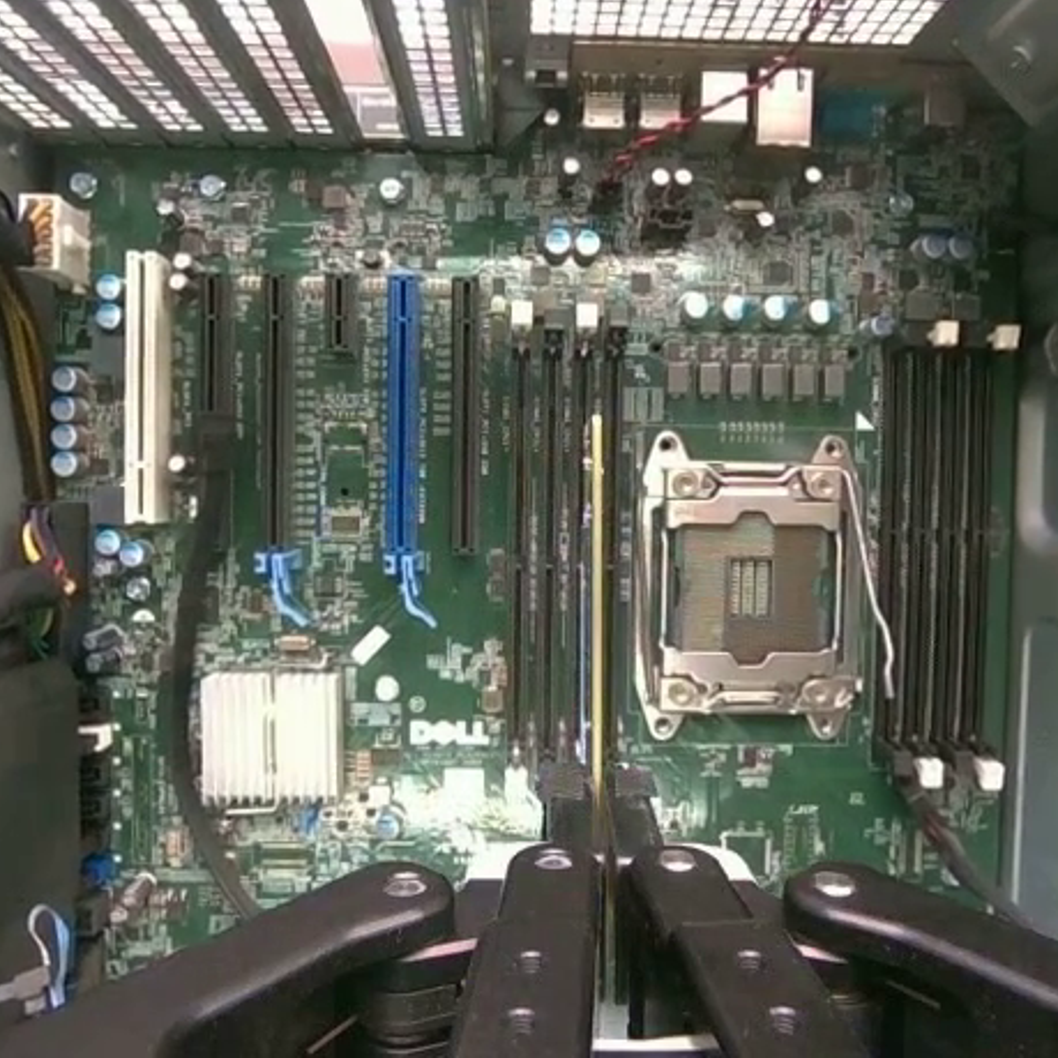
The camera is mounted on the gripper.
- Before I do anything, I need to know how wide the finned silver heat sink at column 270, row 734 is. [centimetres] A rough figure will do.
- Edge to edge, the finned silver heat sink at column 270, row 734 spans 5 centimetres.
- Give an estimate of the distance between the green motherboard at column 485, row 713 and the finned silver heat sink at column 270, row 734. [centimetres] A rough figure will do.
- The real-world distance between the green motherboard at column 485, row 713 and the finned silver heat sink at column 270, row 734 is approximately 7 centimetres.
